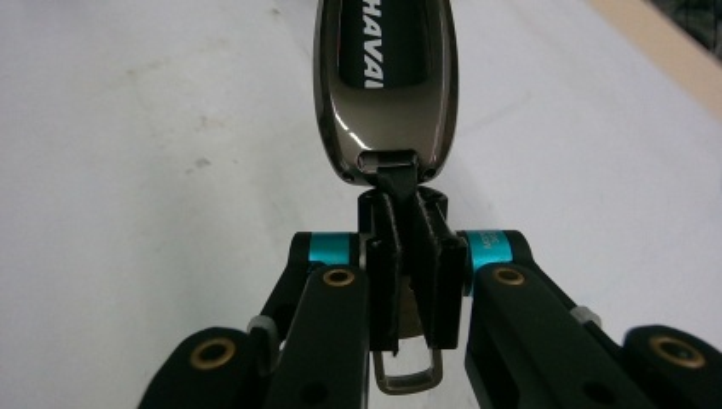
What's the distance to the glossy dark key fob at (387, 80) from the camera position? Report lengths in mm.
88
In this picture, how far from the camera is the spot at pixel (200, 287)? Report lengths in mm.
207
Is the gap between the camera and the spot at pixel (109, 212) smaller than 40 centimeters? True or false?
True.
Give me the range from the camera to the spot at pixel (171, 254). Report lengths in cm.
21.4
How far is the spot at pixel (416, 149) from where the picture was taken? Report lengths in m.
0.086
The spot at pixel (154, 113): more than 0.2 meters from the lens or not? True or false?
True.
